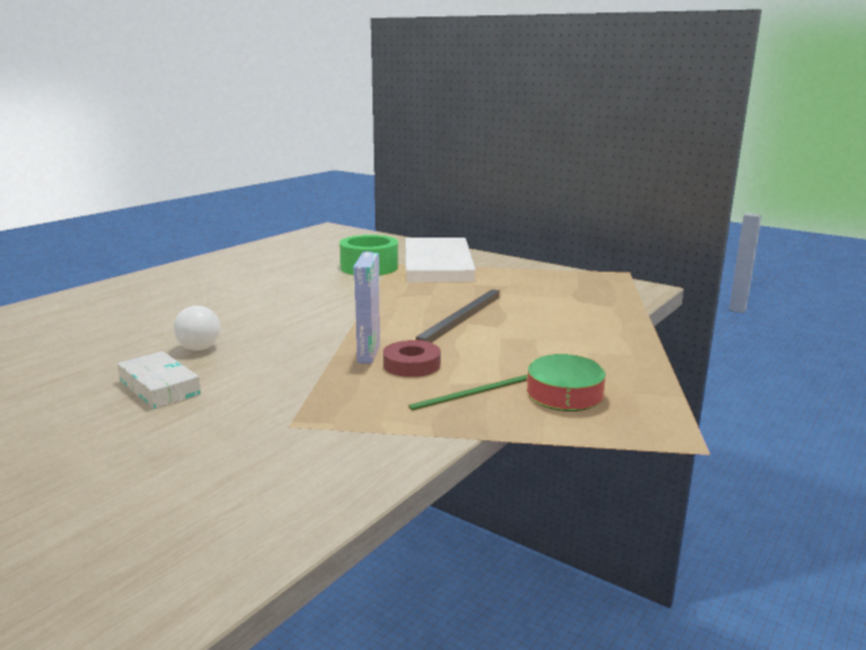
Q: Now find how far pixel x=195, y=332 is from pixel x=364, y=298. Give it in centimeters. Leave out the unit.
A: 22
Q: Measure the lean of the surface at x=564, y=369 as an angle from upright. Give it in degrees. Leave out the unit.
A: 90
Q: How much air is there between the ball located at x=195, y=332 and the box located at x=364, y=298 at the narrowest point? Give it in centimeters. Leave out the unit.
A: 18
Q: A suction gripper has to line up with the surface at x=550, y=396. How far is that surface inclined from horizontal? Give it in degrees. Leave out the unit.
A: 90
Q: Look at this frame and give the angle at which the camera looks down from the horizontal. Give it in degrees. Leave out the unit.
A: 21
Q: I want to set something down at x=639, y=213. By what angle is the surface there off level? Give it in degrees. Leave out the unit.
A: 90
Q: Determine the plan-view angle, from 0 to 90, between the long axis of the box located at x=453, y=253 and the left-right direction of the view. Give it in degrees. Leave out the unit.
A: 88
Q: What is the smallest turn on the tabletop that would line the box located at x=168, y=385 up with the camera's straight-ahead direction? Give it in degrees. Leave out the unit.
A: 42
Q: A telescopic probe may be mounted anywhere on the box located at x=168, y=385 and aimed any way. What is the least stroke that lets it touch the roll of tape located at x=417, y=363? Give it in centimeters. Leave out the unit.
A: 21
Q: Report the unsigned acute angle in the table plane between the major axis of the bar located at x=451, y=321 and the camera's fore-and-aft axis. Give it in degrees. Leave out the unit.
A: 29
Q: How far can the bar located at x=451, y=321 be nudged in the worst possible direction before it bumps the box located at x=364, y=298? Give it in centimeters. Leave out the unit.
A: 5
